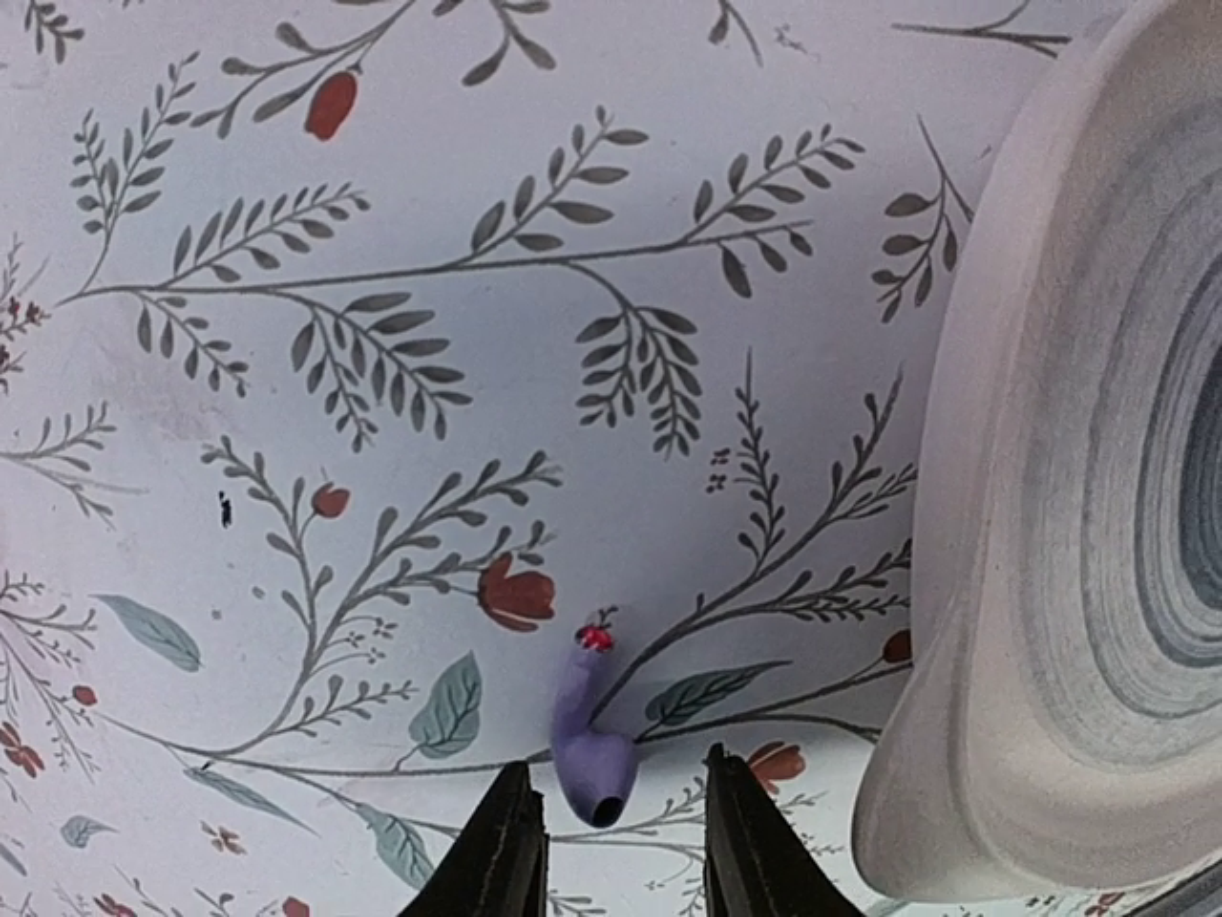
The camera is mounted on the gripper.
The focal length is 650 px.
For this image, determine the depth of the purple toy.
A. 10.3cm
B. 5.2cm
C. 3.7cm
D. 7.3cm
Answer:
A.
